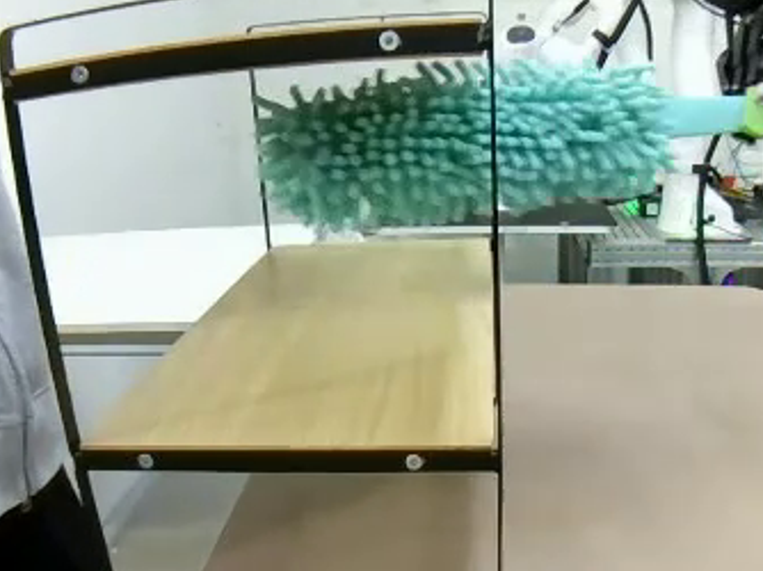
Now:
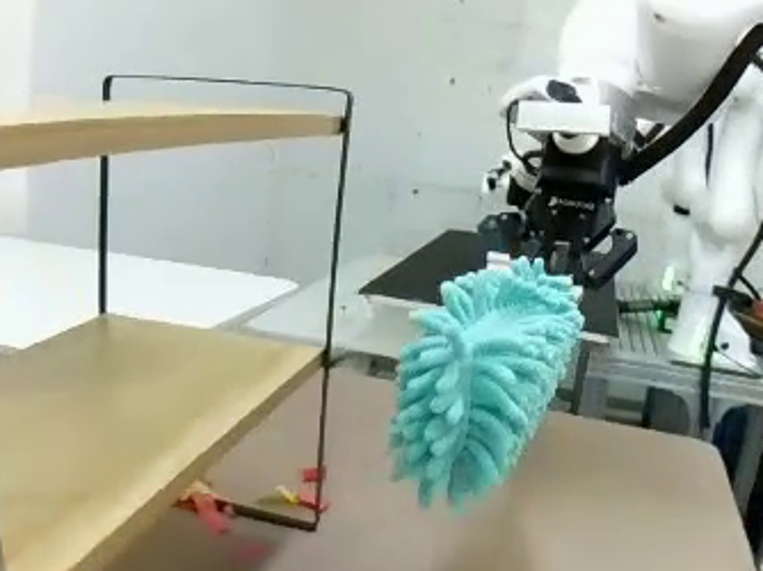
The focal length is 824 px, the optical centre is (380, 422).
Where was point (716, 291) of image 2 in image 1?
[695, 169]
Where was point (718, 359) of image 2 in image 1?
[709, 231]
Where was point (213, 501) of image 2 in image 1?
hidden
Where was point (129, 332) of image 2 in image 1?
[306, 251]
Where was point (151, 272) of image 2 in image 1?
[178, 239]
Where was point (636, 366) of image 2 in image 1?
[635, 251]
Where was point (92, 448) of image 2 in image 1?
[390, 324]
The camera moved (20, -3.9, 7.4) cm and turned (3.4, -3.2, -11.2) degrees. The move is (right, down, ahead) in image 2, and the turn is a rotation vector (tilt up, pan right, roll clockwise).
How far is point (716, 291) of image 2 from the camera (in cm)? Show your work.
Same point in image 1: (695, 169)
Lens distortion: too large to triangulate
Depth ≈ 178.3 cm
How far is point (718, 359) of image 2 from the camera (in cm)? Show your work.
Same point in image 1: (709, 231)
Lens distortion: too large to triangulate
Depth ≈ 179.3 cm
